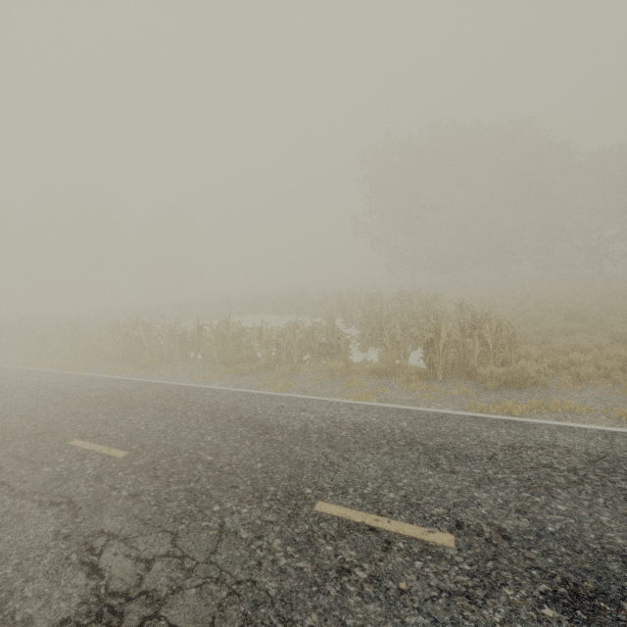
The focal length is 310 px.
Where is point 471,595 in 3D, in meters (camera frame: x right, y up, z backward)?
(1.55, -2.75, -3.06)

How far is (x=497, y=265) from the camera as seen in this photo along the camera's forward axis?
32.9m

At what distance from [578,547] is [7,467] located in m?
9.21

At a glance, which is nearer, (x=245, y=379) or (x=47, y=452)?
(x=47, y=452)

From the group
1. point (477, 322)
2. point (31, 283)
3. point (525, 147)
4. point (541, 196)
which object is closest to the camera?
point (477, 322)

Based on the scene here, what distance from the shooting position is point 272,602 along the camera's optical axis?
10.4 feet

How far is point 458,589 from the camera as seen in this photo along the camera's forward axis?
3.13m

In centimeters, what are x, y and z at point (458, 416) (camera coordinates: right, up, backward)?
(308, -220, -668)

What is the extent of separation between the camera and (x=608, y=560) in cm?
327

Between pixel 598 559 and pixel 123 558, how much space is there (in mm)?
5347

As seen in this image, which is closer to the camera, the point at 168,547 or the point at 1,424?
the point at 168,547

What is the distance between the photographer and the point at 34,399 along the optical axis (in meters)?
9.79

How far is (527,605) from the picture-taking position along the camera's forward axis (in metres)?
2.93

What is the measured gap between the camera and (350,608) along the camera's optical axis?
3045 mm

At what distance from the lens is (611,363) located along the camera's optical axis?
8492mm

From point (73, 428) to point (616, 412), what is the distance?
1198 centimetres

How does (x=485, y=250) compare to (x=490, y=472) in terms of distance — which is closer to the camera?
(x=490, y=472)

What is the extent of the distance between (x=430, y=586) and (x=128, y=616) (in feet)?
10.1

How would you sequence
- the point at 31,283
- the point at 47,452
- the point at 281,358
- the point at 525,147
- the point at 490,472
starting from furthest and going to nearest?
1. the point at 31,283
2. the point at 525,147
3. the point at 281,358
4. the point at 47,452
5. the point at 490,472

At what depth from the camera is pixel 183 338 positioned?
14.4 m
